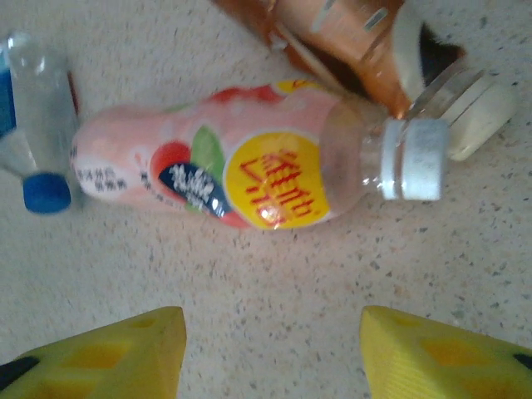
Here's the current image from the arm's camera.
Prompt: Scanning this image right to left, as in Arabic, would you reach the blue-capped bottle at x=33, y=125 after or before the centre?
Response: after

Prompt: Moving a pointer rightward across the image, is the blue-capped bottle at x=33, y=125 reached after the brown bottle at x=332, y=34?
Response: no

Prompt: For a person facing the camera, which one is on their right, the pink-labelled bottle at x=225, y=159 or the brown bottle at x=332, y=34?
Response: the pink-labelled bottle

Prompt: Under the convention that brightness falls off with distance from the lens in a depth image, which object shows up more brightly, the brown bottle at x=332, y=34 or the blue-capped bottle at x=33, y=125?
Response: the brown bottle

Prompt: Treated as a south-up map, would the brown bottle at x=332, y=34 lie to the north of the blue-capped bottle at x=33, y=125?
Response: no

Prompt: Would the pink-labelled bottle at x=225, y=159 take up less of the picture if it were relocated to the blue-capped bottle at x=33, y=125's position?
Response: yes

